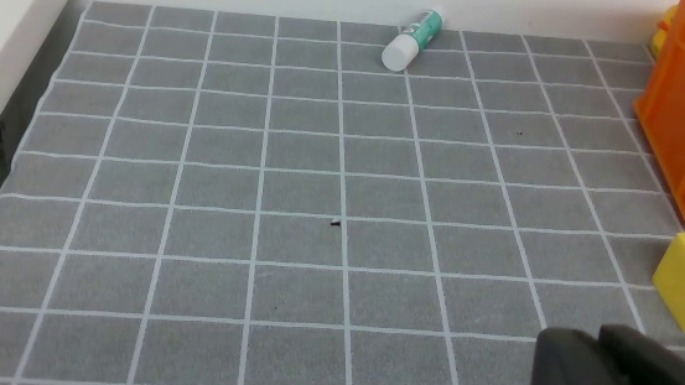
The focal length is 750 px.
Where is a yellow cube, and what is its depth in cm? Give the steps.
Pixel: (676, 279)
Endpoints: (676, 237), (676, 318)
Size in the image = 318 - 237 = 81 px
True size ≈ 4.0 cm
Distance from the camera = focal length · true size / size in the image = 750 · 4.0 / 81 = 37.0 cm
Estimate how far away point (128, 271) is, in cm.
35.9
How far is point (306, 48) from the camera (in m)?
0.533
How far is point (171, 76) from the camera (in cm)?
48.9
